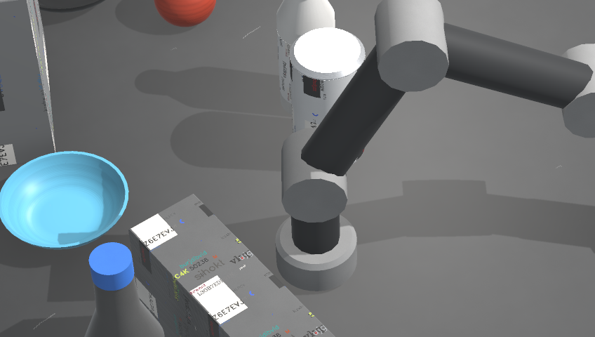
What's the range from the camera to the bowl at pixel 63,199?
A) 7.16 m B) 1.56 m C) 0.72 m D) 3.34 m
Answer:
B) 1.56 m
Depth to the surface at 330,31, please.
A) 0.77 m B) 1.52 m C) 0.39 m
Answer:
B) 1.52 m
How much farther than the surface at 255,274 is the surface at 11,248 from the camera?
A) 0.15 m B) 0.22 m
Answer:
B) 0.22 m
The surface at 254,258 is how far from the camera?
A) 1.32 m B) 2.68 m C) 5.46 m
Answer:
A) 1.32 m
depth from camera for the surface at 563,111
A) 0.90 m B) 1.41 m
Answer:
B) 1.41 m
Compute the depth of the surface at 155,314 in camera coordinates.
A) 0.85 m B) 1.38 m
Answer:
B) 1.38 m
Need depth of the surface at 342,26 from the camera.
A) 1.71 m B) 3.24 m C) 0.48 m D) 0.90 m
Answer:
A) 1.71 m
